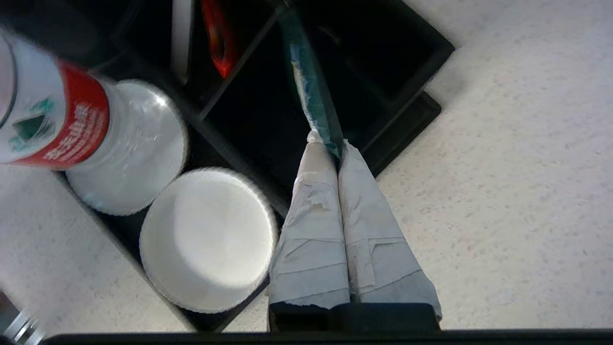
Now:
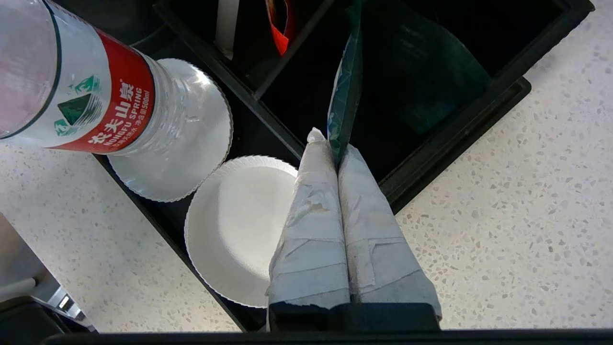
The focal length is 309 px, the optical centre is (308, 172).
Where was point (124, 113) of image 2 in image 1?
[78, 131]
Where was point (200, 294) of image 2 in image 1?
[155, 305]
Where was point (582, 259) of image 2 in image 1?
[495, 256]
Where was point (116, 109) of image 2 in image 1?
[70, 128]
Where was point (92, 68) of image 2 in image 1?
[47, 92]
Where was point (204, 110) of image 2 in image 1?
[160, 130]
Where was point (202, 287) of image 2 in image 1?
[157, 298]
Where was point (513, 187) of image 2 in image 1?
[436, 194]
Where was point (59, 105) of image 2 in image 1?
[14, 125]
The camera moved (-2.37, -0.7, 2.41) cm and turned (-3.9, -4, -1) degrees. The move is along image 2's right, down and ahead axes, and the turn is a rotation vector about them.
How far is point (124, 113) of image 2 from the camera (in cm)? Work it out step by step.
In image 1: (78, 131)
Lens distortion: small
With the camera's turn undone = (78, 131) rotated by (3.9, 4, 1) degrees = (108, 108)
Parallax in x = 108 − 124 = -16 px
Pixels from centre = 108 − 308 = -200 px
Depth = (focal length × move right − pixels from centre × move ahead) / parallax = (309 × (-2.37) − (-200) × 2.41) / (-16) = (-732.33 − (-482)) / (-16) = -250.33 / (-16) = 15.6 cm
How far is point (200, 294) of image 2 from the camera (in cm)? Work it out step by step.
In image 1: (155, 305)
Lens distortion: small
With the camera's turn undone = (155, 305) rotated by (3.9, 4, 1) degrees = (183, 275)
Parallax in y = 275 − 294 = -19 px
Pixels from centre = 275 − 172 = 103 px
Depth = (focal length × move down − pixels from centre × move ahead) / parallax = (309 × (-0.7) − 103 × 2.41) / (-19) = (-216.3 − 248.23) / (-19) = -464.53 / (-19) = 24.4 cm
